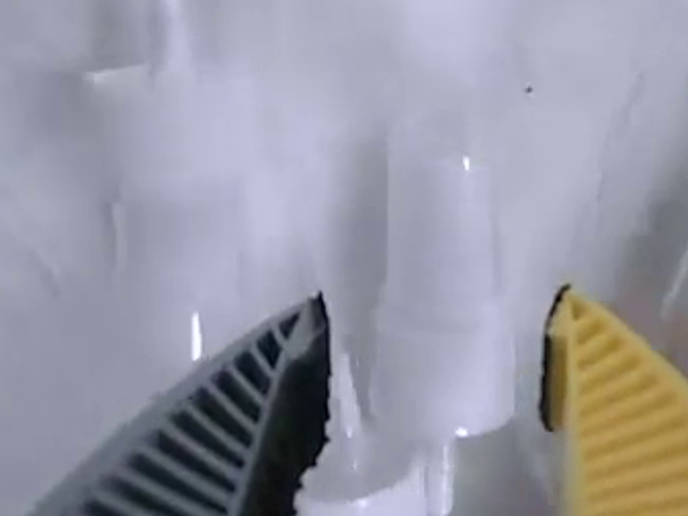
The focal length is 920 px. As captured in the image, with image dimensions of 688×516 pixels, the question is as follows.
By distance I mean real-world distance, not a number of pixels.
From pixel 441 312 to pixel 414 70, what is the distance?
0.040 metres

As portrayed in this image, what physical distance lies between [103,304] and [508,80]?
7.5 cm

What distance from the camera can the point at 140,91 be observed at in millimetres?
145

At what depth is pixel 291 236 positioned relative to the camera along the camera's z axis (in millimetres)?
153

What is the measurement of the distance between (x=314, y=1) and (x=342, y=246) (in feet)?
0.133

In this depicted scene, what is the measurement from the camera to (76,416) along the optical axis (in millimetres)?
155

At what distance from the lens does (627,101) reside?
15.4cm

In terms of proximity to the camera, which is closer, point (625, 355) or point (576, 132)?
point (625, 355)

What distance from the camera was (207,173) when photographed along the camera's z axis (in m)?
0.149

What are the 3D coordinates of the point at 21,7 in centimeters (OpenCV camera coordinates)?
(-4.9, -3.9, 14.2)

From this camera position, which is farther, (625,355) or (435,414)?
(435,414)

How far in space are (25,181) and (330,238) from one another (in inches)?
1.92

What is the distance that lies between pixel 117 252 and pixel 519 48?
0.241 feet

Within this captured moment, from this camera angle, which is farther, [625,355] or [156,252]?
[156,252]

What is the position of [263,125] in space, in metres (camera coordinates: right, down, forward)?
(-0.013, -0.021, 0.149)

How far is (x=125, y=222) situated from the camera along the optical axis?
0.149 meters

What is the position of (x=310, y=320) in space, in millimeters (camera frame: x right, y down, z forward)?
(-4, 8, 124)

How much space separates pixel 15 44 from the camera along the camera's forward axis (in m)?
0.143

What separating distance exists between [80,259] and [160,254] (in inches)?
0.49

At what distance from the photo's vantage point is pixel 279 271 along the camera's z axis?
15.4 centimetres

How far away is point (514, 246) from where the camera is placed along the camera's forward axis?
157 millimetres
